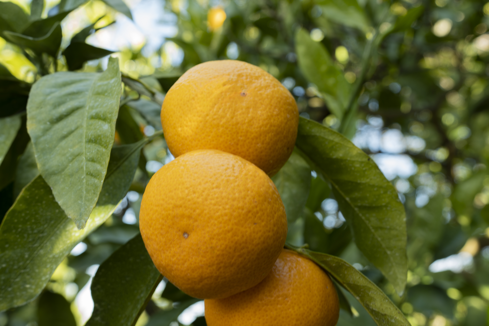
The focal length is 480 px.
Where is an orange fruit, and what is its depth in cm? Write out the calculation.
Position in the image: (212, 223)
Edges: (165, 165), (259, 281)
Size in the image = sqrt((259 - 165)^2 + (281 - 165)^2) = 149 px
True size ≈ 6.1 cm
Depth = focal length * true size / size in the image = 480 * 6.1 / 149 = 19.7 cm
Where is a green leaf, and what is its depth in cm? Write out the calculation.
Position in the image: (360, 198)
Edges: (301, 117), (406, 280)
Size in the image = sqrt((406 - 301)^2 + (280 - 117)^2) = 194 px
True size ≈ 10.4 cm
Depth = focal length * true size / size in the image = 480 * 10.4 / 194 = 25.7 cm
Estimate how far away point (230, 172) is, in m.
0.200
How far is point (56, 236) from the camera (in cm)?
23.5
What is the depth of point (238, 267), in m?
0.194
